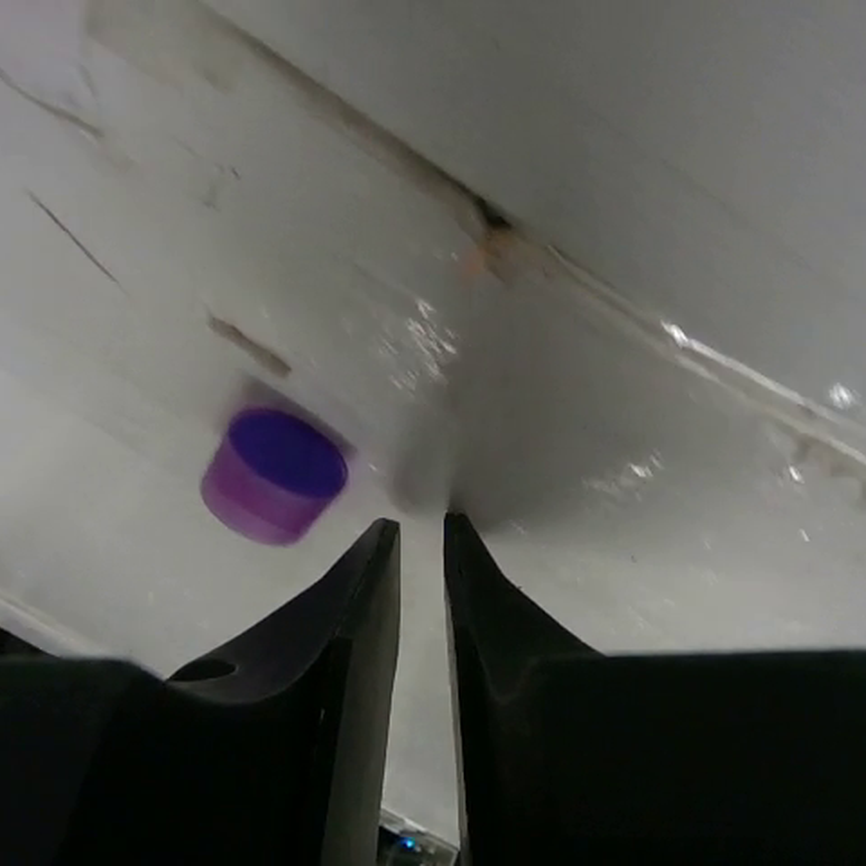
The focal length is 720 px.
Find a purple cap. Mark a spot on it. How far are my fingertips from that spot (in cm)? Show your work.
Where the fingertips would meet: at (422, 530), depth ≈ 14.9 cm
Purple cap: at (273, 477), depth ≈ 14.4 cm
Ahead = object depth - fingertip depth = 14.4 - 14.9 = -0.5 cm
Right of the fingertips ≈ -3.0 cm
Down from the fingertips ≈ -1.1 cm
Total distance = √(ahead² + right² + down²) = √((-0.5)² + (-3.0)² + (-1.1)²) = 3.2 cm
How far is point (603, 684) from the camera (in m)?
0.033
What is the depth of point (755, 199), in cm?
7.9
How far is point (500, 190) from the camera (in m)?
0.091
